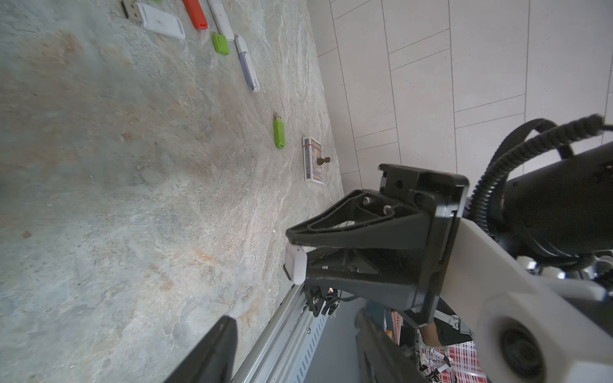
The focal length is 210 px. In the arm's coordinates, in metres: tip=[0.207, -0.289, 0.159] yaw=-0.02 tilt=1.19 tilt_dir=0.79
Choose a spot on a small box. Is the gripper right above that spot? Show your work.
Small box: at (312, 159)
Where the gripper would land: (136, 298)
Gap right in the picture ~ 0.273 m
Gap up in the picture ~ 0.218 m
Picture right, in the arm's axes = (cos(yaw), sin(yaw)) = (cos(-0.02), sin(-0.02)) = (1.000, -0.020)
Picture up, in the arm's axes = (-sin(yaw), cos(yaw)) = (0.020, 1.000)
Move = gap right * picture right + gap up * picture up = 0.273 * (1.000, -0.020) + 0.218 * (0.020, 1.000) = (0.277, 0.213) m
New position = tip + move = (0.207, -0.289) + (0.277, 0.213) = (0.484, -0.076) m
Distance to move = sqrt(0.277**2 + 0.213**2) = 0.349 m
Lined up (within 0.02 m)? 0.349 >= 0.02, so no
